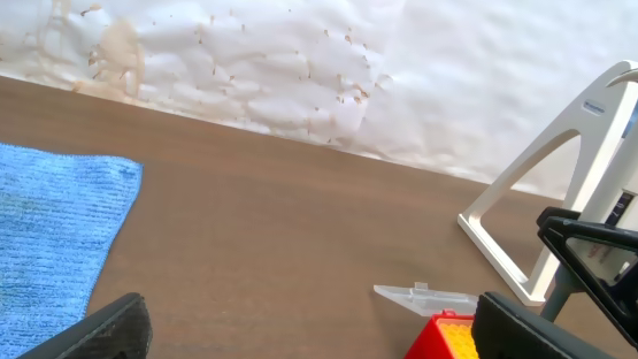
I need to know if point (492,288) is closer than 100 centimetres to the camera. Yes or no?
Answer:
yes
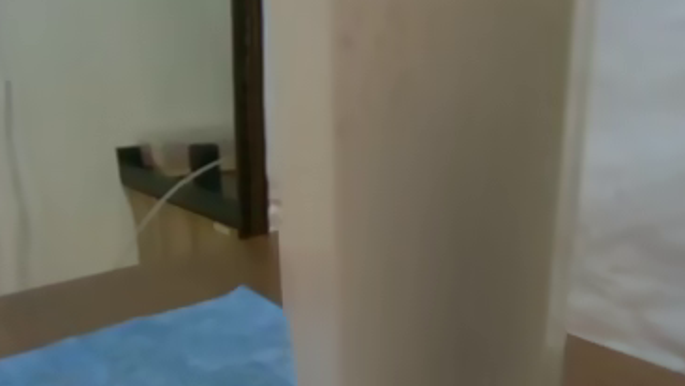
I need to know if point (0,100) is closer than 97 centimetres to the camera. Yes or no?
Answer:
no
